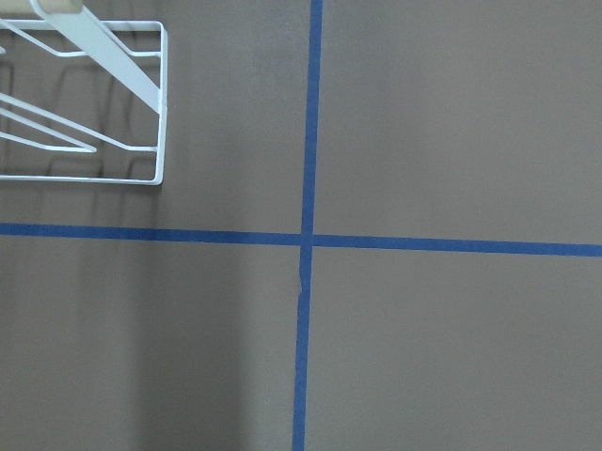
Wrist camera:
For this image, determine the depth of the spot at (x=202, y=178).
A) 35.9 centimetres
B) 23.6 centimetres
A
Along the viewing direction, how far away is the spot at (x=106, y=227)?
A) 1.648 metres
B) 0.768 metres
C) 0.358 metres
C
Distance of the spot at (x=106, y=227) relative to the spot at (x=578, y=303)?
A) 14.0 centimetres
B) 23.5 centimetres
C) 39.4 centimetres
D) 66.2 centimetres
C
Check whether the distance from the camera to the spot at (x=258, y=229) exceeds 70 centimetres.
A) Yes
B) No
B
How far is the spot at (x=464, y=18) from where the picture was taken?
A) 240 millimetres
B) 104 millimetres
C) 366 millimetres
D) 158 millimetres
C
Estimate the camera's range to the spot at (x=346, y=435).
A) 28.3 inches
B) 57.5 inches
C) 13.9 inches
C
